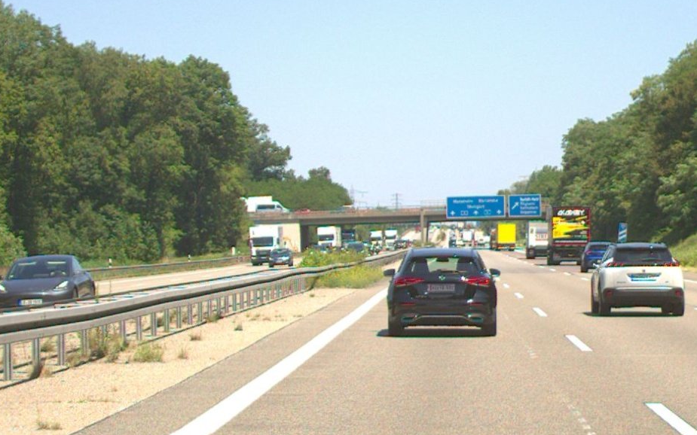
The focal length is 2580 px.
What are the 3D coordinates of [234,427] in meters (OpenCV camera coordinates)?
(-0.97, 1.79, 22.17)

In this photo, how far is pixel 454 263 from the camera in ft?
131

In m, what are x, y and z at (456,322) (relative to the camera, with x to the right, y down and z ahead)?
(1.66, 1.60, 39.64)

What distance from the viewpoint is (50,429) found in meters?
22.1

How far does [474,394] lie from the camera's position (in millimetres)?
27190

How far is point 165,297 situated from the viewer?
4103cm

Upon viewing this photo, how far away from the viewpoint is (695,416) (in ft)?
76.6

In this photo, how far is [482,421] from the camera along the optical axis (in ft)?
75.8

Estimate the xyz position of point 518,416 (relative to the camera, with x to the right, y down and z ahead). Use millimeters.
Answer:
(1550, 1810, 23516)

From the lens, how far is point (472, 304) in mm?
39623

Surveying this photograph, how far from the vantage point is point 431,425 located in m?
22.3

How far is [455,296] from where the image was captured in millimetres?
39467
